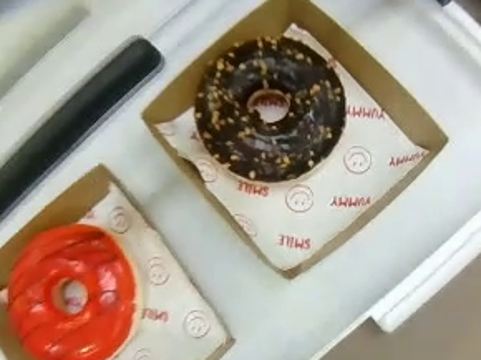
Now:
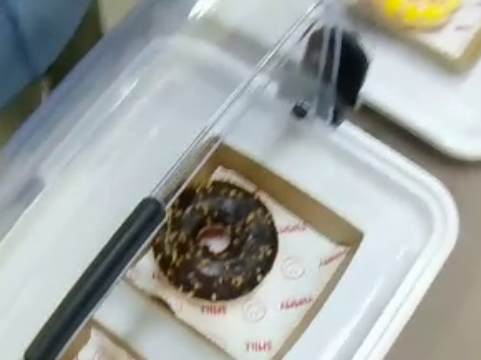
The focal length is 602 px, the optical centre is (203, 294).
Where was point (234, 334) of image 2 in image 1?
[270, 222]
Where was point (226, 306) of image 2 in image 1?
[268, 187]
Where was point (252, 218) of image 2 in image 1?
[317, 90]
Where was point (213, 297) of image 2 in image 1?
[251, 175]
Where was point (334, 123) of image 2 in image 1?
[438, 0]
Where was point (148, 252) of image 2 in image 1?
[186, 107]
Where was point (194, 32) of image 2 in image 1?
out of view
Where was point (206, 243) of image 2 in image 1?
[259, 109]
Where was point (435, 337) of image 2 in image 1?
out of view
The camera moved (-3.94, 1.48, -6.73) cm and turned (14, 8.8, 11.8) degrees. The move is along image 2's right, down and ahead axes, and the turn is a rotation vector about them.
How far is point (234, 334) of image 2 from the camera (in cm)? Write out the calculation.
Same point in image 1: (270, 222)
Lens distortion: small
With the camera's turn undone = (270, 222) rotated by (-14, -8.8, -11.8) degrees = (177, 366)
Disparity in x = 177 − 234 = -57 px
Pixels from centre = 177 − 203 = -26 px
Depth = (focal length × move right − pixels from centre × move ahead) / disparity = (602 × (-3.94) − (-26) × (-6.73)) / (-57) = (-2371.88 − 174.98) / (-57) = -2546.86 / (-57) = 44.7 cm
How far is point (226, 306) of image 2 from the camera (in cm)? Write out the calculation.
Same point in image 1: (268, 187)
Lens distortion: small
With the camera's turn undone = (268, 187) rotated by (-14, -8.8, -11.8) degrees = (167, 333)
Disparity in x = 167 − 226 = -59 px
Pixels from centre = 167 − 203 = -36 px
Depth = (focal length × move right − pixels from centre × move ahead) / disparity = (602 × (-3.94) − (-36) × (-6.73)) / (-59) = (-2371.88 − 242.28) / (-59) = -2614.16 / (-59) = 44.3 cm
